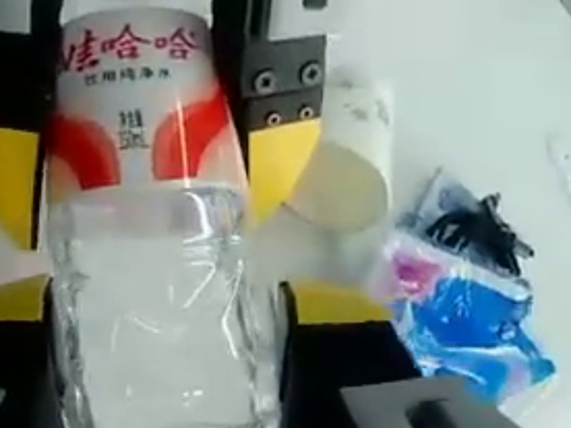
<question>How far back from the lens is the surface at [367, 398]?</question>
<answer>7.1 centimetres</answer>
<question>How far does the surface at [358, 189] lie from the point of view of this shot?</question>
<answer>22.9 centimetres</answer>
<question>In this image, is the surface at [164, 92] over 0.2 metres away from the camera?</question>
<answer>no</answer>
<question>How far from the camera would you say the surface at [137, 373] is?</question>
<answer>8.0 centimetres</answer>
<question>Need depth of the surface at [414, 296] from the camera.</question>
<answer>21.8 centimetres</answer>
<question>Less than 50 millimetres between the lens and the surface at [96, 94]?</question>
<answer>no</answer>
